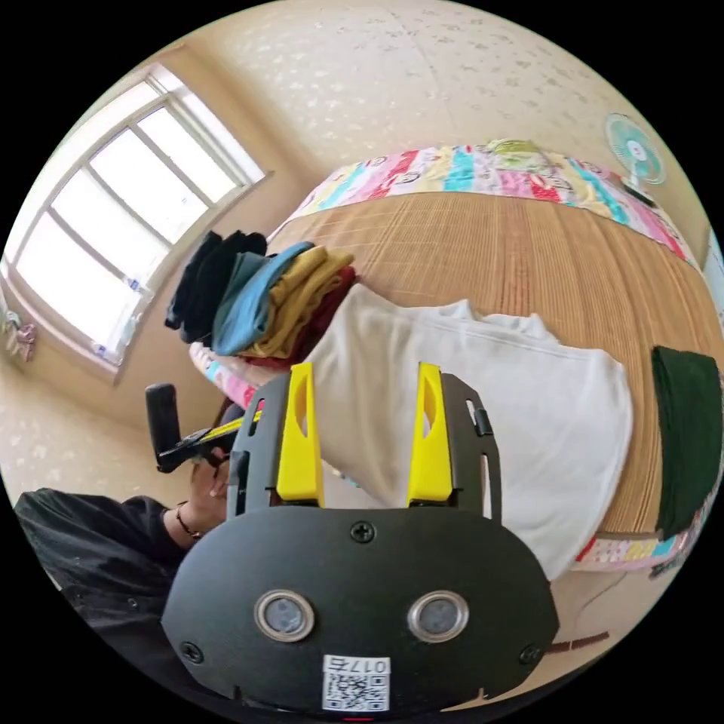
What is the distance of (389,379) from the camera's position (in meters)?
0.36

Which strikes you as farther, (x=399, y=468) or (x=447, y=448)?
(x=399, y=468)

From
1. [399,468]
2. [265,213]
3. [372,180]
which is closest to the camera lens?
[399,468]

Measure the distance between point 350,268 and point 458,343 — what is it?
1.130ft

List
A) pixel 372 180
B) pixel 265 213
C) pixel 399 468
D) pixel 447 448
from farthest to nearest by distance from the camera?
pixel 265 213 → pixel 372 180 → pixel 399 468 → pixel 447 448

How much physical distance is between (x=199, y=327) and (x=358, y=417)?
0.54 m

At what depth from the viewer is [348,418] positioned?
0.35 meters

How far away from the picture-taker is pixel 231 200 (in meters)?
1.11

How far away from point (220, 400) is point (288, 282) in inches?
59.41

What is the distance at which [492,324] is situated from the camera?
1.080 feet

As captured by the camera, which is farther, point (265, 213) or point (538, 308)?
point (265, 213)

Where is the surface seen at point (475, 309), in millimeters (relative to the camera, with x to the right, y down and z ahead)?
(216, -114, 361)

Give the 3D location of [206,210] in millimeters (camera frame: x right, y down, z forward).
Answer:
(-1178, -1201, 1054)

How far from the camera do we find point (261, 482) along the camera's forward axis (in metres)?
0.06

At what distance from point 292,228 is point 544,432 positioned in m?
1.25

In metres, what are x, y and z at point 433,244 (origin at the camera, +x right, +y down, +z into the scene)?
(0.186, -0.327, 0.482)

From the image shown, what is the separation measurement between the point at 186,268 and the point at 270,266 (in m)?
0.32

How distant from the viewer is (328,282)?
42.6 centimetres

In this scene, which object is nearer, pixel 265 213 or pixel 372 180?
pixel 372 180

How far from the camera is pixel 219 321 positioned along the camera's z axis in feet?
1.55

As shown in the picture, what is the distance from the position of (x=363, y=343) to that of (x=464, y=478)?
0.34 metres

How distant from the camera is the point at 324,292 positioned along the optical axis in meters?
0.45

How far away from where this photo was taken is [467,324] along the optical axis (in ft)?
1.14
